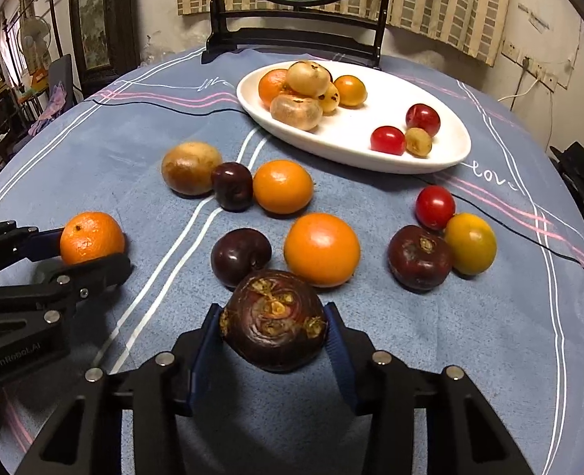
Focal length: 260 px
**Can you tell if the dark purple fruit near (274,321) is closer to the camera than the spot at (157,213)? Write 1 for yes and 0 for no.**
1

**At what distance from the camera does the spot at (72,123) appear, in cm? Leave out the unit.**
24.8

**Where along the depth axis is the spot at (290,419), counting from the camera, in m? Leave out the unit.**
0.092

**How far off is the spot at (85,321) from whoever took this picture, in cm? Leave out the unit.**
10.7

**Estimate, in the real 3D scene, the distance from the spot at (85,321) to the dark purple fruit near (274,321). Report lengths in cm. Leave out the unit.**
11.5

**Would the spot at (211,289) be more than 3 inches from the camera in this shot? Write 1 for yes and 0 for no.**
1

